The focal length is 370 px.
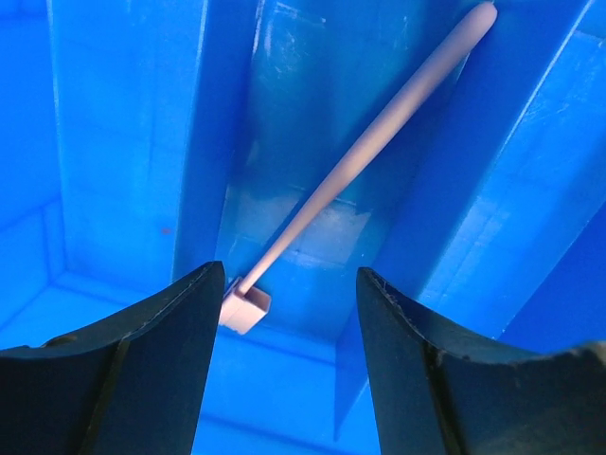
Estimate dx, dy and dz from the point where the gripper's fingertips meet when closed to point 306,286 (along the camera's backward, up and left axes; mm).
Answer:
(-50, -12, -8)

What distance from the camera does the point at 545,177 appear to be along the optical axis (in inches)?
6.23

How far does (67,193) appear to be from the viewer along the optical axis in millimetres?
184

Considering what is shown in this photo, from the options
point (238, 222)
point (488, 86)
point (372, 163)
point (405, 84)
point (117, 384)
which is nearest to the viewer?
point (117, 384)

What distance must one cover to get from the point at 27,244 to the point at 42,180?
0.107ft

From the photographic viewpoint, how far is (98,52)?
0.15m

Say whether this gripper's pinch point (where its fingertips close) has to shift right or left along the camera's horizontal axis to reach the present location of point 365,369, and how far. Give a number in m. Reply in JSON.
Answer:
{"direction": "right", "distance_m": 0.033}

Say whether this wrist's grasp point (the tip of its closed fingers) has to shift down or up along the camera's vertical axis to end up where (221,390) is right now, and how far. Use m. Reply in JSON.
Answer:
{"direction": "down", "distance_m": 0.058}

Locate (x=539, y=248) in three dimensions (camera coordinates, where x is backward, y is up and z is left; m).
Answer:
(-0.174, -0.008, -0.113)

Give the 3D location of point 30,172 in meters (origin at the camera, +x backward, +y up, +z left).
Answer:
(-0.169, 0.027, 0.124)

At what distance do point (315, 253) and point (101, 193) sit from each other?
0.11 metres

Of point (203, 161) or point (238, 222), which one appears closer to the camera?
point (203, 161)

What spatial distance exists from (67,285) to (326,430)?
157mm

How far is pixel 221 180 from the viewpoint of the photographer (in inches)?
6.41

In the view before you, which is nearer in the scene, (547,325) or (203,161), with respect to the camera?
(203,161)

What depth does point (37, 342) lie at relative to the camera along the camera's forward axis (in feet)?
0.58

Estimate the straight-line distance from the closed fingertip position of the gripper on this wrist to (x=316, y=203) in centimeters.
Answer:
3.6

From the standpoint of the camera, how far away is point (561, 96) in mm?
142

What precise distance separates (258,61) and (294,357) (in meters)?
0.15

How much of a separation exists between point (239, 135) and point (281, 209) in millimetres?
40

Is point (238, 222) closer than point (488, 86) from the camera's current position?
No

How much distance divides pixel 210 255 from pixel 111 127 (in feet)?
0.24

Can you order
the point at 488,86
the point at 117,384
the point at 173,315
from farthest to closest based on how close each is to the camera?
the point at 488,86
the point at 173,315
the point at 117,384

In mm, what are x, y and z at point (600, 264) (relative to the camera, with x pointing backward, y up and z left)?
(-144, -13, -117)

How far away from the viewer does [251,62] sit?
0.480 feet

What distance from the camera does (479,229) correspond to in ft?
0.57

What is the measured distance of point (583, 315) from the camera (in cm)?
14.4
